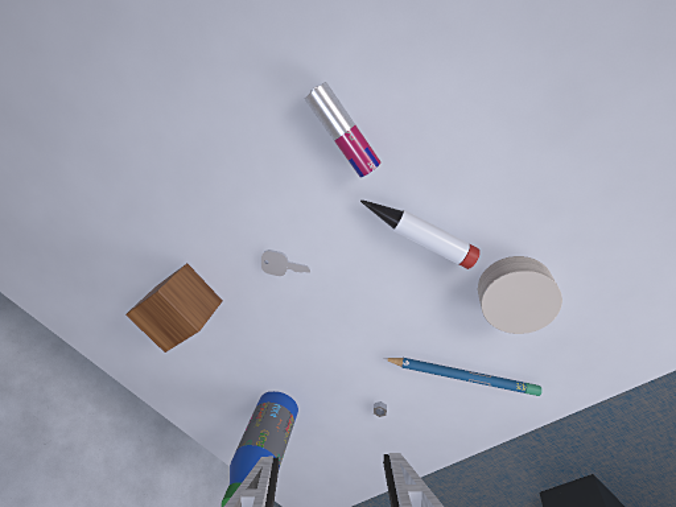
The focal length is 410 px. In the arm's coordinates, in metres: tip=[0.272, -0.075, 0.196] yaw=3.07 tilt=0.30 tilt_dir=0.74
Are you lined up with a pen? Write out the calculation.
Pen: at (466, 375)
Spot straight below the gripper: (382, 223)
Error right in the image ≈ 0.081 m
Error up in the image ≈ -0.136 m
Image right, in the arm's axes = (cos(yaw), sin(yaw)) = (cos(3.07), sin(3.07)) = (-0.997, 0.072)
Image up, in the arm's axes = (-sin(yaw), cos(yaw)) = (-0.072, -0.997)
Move = error right · image right + error up · image up = 0.081 · (-0.997, 0.072) + (-0.136) · (-0.072, -0.997) = (-0.071, 0.141) m
Goal = tip + move = (0.272, -0.075) + (-0.071, 0.141) = (0.201, 0.066) m
Length of the move = √((-0.071)² + 0.141²) = 0.158 m
Lined up (within 0.02 m)? 0.158 ≥ 0.02, so no
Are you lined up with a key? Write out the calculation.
Key: at (280, 263)
Spot straight below the gripper: (382, 223)
Error right in the image ≈ -0.084 m
Error up in the image ≈ -0.042 m
Image right, in the arm's axes = (cos(yaw), sin(yaw)) = (cos(3.07), sin(3.07)) = (-0.997, 0.072)
Image up, in the arm's axes = (-sin(yaw), cos(yaw)) = (-0.072, -0.997)
Move = error right · image right + error up · image up = -0.084 · (-0.997, 0.072) + (-0.042) · (-0.072, -0.997) = (0.087, 0.036) m
Goal = tip + move = (0.272, -0.075) + (0.087, 0.036) = (0.359, -0.039) m
Length of the move = √(0.087² + 0.036²) = 0.094 m
Lined up (within 0.02 m)? 0.094 ≥ 0.02, so no
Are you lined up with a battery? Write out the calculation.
Battery: at (342, 130)
Spot straight below the gripper: (382, 223)
Error right in the image ≈ -0.028 m
Error up in the image ≈ 0.072 m
Image right, in the arm's axes = (cos(yaw), sin(yaw)) = (cos(3.07), sin(3.07)) = (-0.997, 0.072)
Image up, in the arm's axes = (-sin(yaw), cos(yaw)) = (-0.072, -0.997)
Move = error right · image right + error up · image up = -0.028 · (-0.997, 0.072) + 0.072 · (-0.072, -0.997) = (0.023, -0.074) m
Goal = tip + move = (0.272, -0.075) + (0.023, -0.074) = (0.295, -0.149) m
Length of the move = √(0.023² + (-0.074)²) = 0.077 m
Lined up (within 0.02 m)? 0.077 ≥ 0.02, so no
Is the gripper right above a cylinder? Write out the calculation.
Cylinder: at (519, 295)
Spot straight below the gripper: (382, 223)
Error right in the image ≈ 0.103 m
Error up in the image ≈ -0.040 m
Image right, in the arm's axes = (cos(yaw), sin(yaw)) = (cos(3.07), sin(3.07)) = (-0.997, 0.072)
Image up, in the arm's axes = (-sin(yaw), cos(yaw)) = (-0.072, -0.997)
Move = error right · image right + error up · image up = 0.103 · (-0.997, 0.072) + (-0.040) · (-0.072, -0.997) = (-0.100, 0.047) m
Goal = tip + move = (0.272, -0.075) + (-0.100, 0.047) = (0.172, -0.028) m
Length of the move = √((-0.100)² + 0.047²) = 0.110 m
Lined up (within 0.02 m)? 0.110 ≥ 0.02, so no
